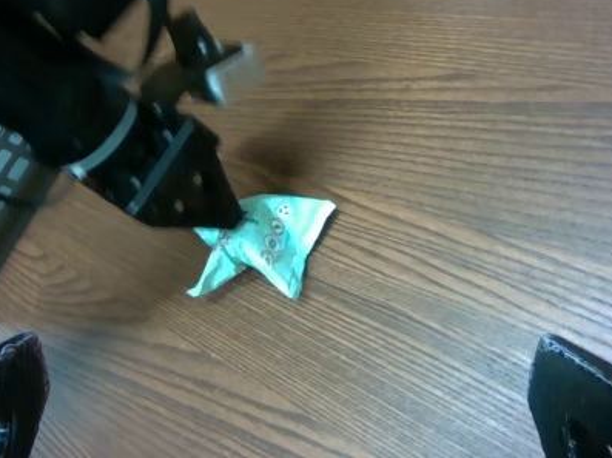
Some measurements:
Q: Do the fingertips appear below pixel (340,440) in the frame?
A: no
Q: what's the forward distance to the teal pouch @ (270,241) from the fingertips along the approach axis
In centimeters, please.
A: 26.6
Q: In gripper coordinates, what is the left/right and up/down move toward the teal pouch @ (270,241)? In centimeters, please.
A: 1.3 left, then 13.8 down
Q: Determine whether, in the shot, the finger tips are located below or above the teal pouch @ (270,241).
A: below
